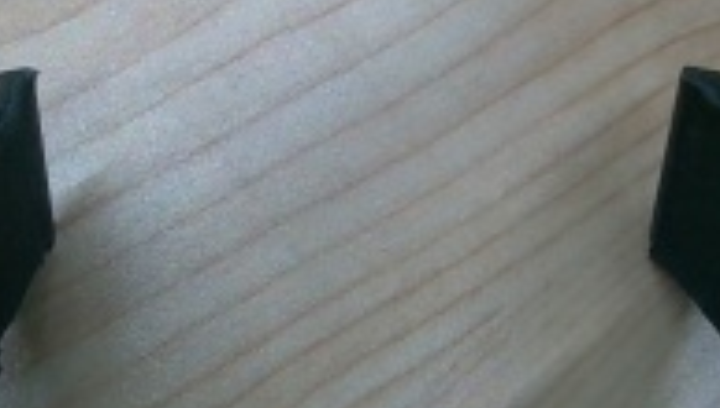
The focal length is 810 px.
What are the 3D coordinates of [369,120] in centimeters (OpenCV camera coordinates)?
(0.1, -1.1, 10.7)

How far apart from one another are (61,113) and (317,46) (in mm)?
36

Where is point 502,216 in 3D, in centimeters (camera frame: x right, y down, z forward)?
(1.8, 0.1, 10.4)

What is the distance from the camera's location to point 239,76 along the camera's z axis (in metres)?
0.108

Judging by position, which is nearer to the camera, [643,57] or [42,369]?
[42,369]

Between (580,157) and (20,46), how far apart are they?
77 mm

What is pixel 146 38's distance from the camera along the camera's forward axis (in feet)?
0.358

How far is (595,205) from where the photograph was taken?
0.106 meters

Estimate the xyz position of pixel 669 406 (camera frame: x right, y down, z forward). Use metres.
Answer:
(0.036, 0.023, 0.098)

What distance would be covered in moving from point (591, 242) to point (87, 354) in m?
0.063

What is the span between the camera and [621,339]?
0.100 metres

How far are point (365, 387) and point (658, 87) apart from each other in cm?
5.7

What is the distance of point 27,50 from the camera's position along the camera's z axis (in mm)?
107

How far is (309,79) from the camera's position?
109mm

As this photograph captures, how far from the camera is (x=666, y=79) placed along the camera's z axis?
11.3 cm

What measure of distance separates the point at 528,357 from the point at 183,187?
0.154 ft

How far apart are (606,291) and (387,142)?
0.033 metres

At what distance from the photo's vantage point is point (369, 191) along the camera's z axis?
104 mm

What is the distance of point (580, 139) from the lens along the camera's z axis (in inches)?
4.28
